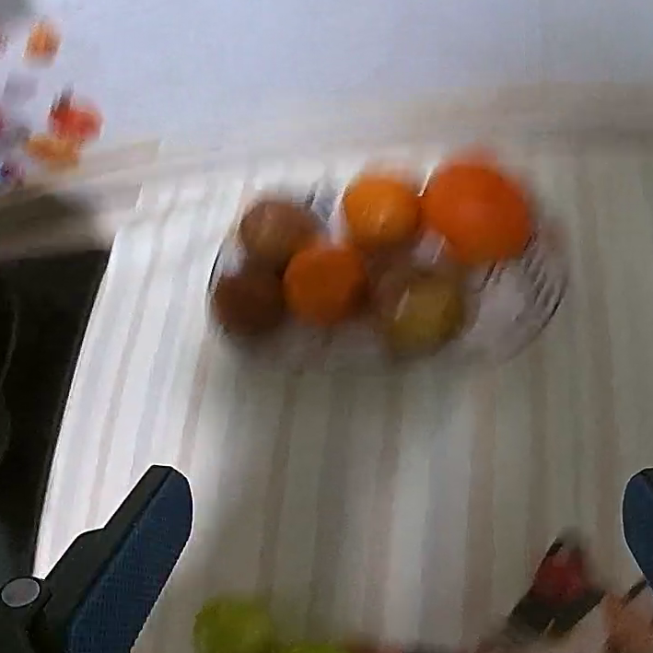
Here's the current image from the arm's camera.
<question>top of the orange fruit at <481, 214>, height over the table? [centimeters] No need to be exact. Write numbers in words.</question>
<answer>eight centimetres</answer>
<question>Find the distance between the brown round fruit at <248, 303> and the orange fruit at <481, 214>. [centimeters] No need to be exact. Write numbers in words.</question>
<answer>eighteen centimetres</answer>
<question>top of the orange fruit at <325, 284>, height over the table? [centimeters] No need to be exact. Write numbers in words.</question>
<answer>six centimetres</answer>
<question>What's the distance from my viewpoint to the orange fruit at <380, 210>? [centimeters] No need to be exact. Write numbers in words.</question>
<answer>forty-one centimetres</answer>
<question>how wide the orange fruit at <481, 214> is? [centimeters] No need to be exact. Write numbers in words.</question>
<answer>eight centimetres</answer>
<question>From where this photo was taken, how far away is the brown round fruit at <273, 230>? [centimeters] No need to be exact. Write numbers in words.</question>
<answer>forty-one centimetres</answer>
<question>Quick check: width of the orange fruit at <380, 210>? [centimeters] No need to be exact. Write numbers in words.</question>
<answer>six centimetres</answer>
